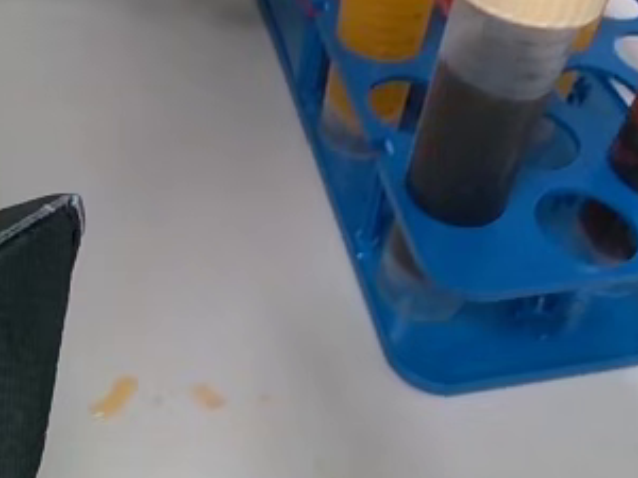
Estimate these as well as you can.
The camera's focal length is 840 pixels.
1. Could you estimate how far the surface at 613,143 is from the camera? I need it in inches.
9.4 inches
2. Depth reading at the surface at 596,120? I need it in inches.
10.0 inches
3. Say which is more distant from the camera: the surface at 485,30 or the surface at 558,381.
the surface at 558,381
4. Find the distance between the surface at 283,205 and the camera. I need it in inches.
10.7 inches
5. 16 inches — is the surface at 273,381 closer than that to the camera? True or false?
true
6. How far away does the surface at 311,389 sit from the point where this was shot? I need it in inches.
8.9 inches
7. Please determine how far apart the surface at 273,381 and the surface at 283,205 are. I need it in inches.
2.6 inches
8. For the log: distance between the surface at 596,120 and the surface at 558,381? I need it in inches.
3.1 inches
